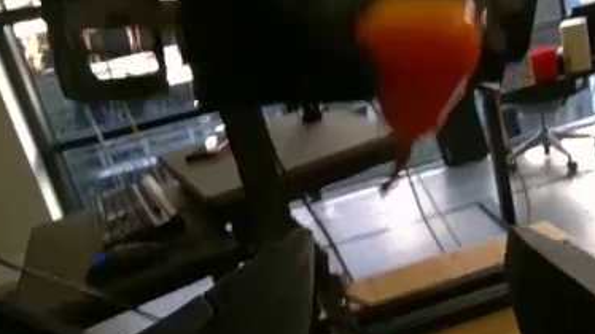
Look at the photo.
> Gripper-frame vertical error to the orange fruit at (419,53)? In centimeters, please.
Up: 3.7 cm.
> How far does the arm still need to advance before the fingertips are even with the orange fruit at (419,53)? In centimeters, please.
About 1.8 cm.
